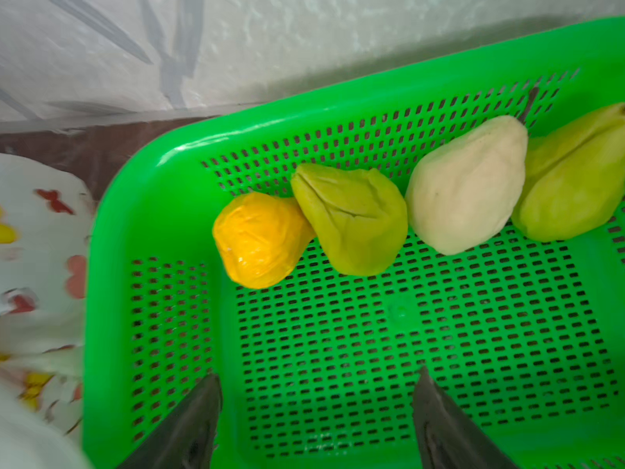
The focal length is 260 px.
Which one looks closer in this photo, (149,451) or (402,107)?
(149,451)

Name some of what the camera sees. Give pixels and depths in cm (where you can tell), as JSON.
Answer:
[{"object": "cream pear", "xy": [467, 190], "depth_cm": 16.0}, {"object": "yellow-green pear", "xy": [577, 175], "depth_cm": 16.1}, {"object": "orange-yellow pear", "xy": [260, 239], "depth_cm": 17.4}, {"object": "green pear", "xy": [354, 219], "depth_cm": 17.3}, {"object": "green mesh basket", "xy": [111, 243]}]

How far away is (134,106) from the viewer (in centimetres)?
32.0

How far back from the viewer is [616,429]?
0.581ft

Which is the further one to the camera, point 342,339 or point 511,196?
point 342,339

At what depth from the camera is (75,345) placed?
18.4 cm

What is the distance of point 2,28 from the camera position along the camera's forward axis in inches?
9.29

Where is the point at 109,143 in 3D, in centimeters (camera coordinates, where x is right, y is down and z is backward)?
(-23.0, -9.6, -30.0)

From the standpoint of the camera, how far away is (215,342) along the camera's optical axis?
0.708ft

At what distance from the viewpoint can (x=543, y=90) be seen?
16.5cm

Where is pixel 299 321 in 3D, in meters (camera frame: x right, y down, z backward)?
(-0.011, 0.069, -0.223)

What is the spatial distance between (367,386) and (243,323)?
0.369 feet

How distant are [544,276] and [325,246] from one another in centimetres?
17.5

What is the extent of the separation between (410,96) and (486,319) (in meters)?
0.164

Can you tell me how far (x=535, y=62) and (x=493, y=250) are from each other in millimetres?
123

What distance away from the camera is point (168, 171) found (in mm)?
176

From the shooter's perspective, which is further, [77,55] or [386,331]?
[77,55]

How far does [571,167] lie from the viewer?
0.161m
